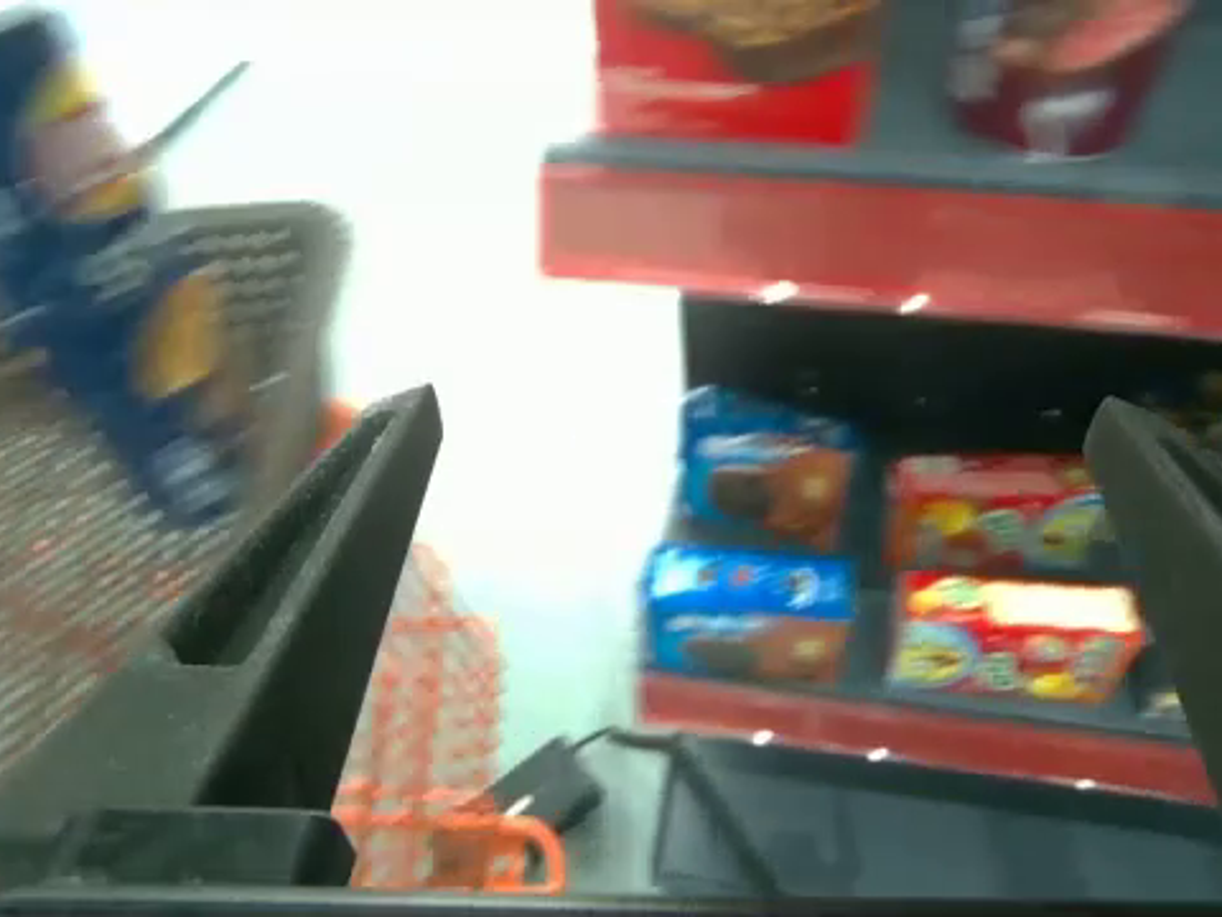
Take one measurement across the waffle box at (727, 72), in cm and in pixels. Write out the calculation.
Actual size ≈ 9.2 cm
Opposite edges: (599, 72), (871, 72)
Size in the image = 871 − 599 = 272 px
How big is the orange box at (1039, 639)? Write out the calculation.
Actual size ≈ 15.4 cm
Opposite edges: (897, 628), (1141, 647)
Size in the image = √((1141 − 897)² + (647 − 628)²) = 245 px
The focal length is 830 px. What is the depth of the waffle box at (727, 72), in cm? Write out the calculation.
Depth = focal length × actual size ÷ size in the image = 830 × 9.2 ÷ 272 = 28.1 cm
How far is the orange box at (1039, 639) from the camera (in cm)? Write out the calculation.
Depth = focal length × actual size ÷ size in the image = 830 × 15.4 ÷ 245 = 52.2 cm
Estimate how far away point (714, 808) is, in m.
0.908
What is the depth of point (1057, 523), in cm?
60.8
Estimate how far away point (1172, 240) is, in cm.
27.7
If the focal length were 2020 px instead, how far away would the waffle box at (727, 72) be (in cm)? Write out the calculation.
Depth = focal length × actual size ÷ size in the image = 2020 × 9.2 ÷ 272 = 68.3 cm
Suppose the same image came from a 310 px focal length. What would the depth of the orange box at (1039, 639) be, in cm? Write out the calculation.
Depth = focal length × actual size ÷ size in the image = 310 × 15.4 ÷ 245 = 19.5 cm
